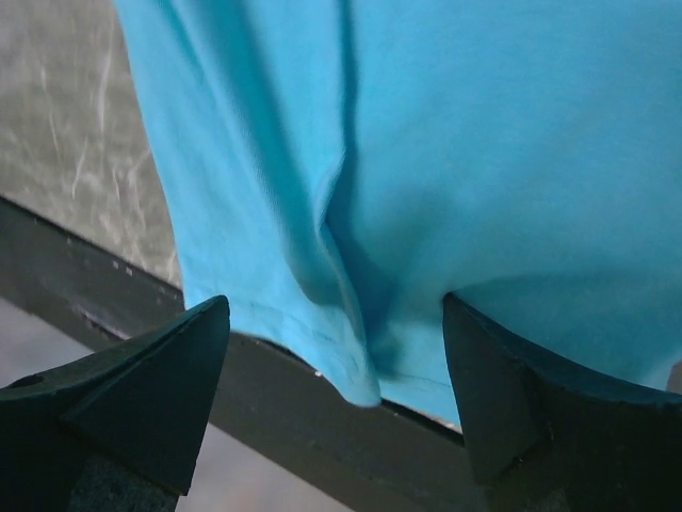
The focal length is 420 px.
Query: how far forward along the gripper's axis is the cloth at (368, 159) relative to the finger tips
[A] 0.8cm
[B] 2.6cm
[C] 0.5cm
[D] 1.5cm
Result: B
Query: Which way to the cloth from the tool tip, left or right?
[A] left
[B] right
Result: B
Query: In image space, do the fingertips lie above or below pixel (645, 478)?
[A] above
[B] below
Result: A
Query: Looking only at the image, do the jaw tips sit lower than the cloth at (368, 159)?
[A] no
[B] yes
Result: B
